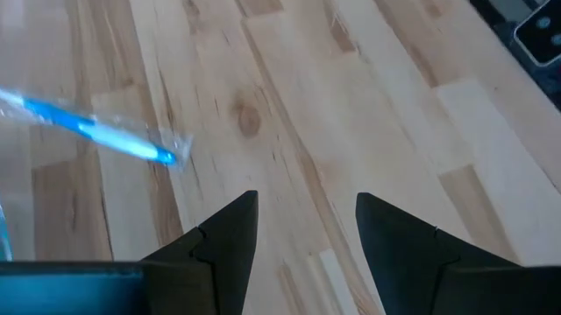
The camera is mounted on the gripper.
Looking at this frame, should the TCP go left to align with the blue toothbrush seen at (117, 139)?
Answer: yes
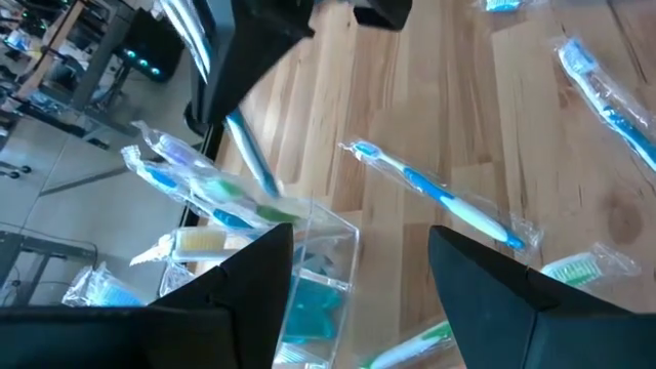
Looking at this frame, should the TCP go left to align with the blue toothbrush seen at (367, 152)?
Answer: no
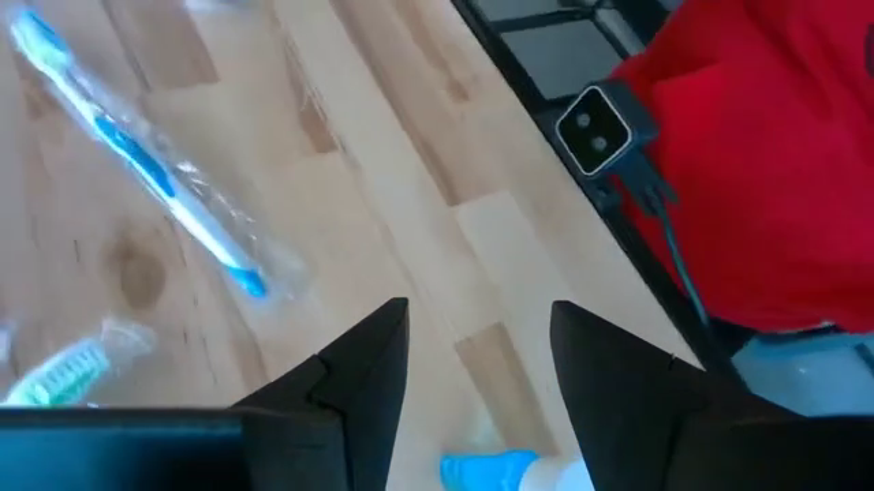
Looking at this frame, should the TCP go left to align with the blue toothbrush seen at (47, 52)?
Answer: yes
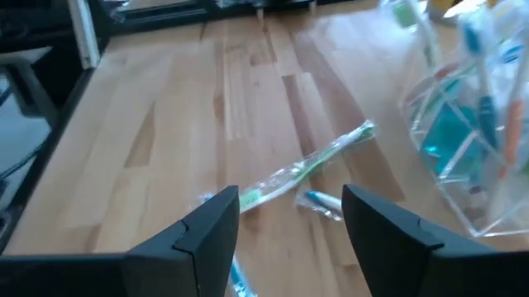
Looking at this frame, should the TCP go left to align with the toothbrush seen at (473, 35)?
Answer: no
